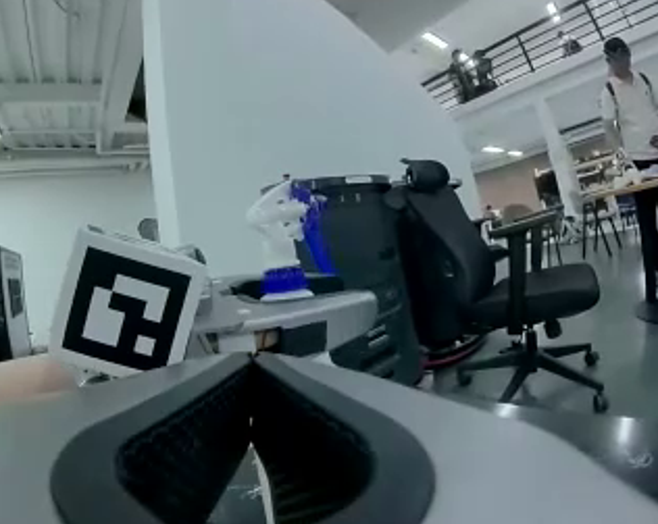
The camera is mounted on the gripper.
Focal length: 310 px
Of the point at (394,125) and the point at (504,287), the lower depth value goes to the point at (504,287).
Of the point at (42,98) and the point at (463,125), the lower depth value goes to the point at (42,98).
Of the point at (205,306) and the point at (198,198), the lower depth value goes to the point at (205,306).
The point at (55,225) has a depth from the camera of two hundred seventy-seven centimetres.
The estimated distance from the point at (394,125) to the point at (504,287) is one hundred seventy-four centimetres.
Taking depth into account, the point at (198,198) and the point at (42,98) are two hundred fifty-six centimetres apart.
